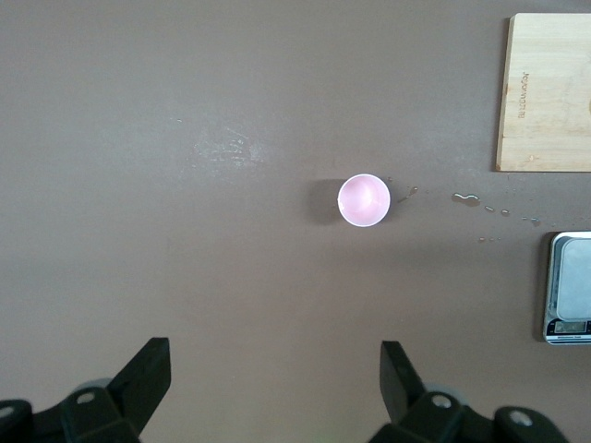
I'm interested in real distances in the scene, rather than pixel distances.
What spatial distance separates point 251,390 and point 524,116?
0.664 metres

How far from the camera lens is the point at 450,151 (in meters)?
0.591

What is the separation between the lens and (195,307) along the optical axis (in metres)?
0.631

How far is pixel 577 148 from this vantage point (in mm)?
579

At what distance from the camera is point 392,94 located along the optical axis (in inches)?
22.69

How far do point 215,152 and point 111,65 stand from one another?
0.213 m

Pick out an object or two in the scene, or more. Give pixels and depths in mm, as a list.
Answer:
- cup [365, 200]: 586 mm

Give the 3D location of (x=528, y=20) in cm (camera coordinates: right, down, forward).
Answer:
(35.8, -31.8, 55.2)

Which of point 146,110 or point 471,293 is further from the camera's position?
point 471,293

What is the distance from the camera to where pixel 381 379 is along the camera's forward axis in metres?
0.153

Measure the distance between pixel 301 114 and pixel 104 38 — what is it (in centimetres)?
33.2

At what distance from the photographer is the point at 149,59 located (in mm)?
565

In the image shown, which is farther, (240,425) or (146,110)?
(240,425)

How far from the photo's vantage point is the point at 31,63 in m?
0.564

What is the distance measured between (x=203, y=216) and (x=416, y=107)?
396mm

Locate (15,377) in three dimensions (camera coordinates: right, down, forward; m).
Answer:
(-0.517, 0.277, 0.650)

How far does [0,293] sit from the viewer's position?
624 millimetres
